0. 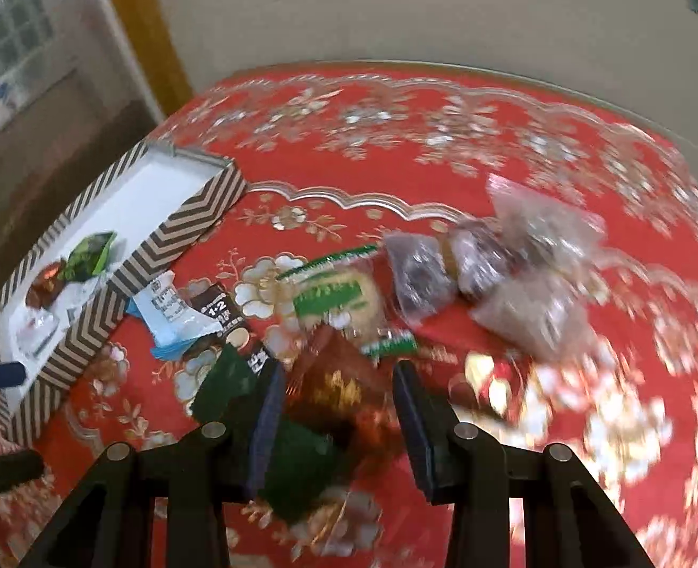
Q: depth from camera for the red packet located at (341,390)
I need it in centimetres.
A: approx. 13.8 centimeters
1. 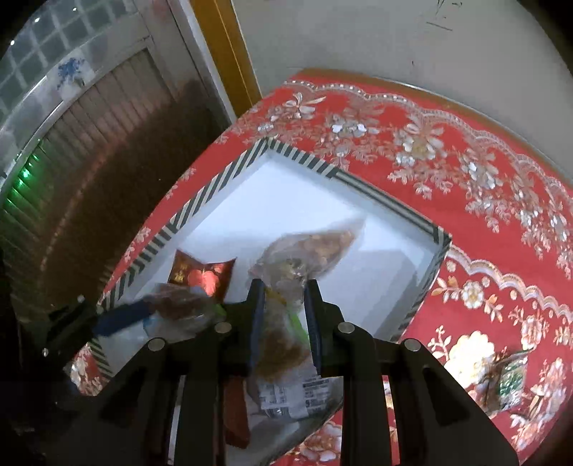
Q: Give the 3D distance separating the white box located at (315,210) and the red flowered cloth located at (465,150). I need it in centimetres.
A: approx. 25.6 centimeters
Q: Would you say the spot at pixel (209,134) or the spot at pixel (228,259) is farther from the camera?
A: the spot at pixel (209,134)
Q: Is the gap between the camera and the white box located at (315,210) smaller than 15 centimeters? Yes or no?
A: no
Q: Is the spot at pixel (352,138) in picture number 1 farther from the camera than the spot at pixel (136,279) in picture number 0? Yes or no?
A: yes
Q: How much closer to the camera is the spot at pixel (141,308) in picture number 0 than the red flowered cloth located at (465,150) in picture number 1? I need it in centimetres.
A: 3.2 centimeters
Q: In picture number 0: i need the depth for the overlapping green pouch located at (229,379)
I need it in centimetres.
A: approx. 16.5 centimeters
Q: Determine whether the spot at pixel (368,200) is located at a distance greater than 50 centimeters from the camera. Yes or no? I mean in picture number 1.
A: no
